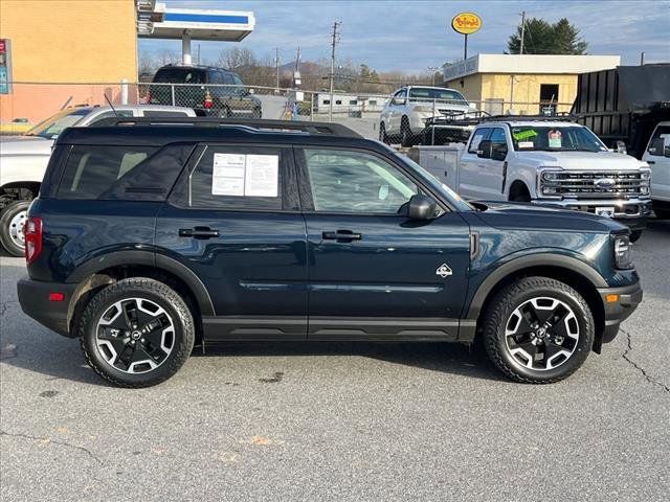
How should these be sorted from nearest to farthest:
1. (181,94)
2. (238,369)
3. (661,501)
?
(661,501)
(238,369)
(181,94)

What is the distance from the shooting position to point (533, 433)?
421 cm

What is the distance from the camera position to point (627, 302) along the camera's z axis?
4.95m

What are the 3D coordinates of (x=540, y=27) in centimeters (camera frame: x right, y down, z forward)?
(2159, -2346, 7331)

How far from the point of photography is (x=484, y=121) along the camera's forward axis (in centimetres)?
1309

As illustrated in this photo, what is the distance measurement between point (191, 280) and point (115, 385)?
935 millimetres

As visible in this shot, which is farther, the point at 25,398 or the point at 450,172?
the point at 450,172

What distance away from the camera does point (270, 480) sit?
3666mm

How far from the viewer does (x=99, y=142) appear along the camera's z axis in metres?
4.90

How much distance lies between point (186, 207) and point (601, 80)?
41.7 ft

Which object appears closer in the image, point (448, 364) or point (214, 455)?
point (214, 455)

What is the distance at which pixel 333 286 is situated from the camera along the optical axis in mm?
4809

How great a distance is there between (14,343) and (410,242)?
3616mm

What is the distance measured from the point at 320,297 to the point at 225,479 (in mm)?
1525

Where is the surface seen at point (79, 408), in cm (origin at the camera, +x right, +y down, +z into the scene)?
(-169, 104, 462)

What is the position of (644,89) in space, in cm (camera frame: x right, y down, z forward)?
(585, -306, 1320)

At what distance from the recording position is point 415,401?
4.72 m

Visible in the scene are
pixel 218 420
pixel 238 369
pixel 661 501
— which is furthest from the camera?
pixel 238 369

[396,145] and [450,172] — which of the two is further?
[396,145]

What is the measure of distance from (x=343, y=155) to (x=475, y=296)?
1359mm

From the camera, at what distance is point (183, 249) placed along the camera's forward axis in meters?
4.78

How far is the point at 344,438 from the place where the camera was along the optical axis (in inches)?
164

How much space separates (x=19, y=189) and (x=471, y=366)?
6.91 m
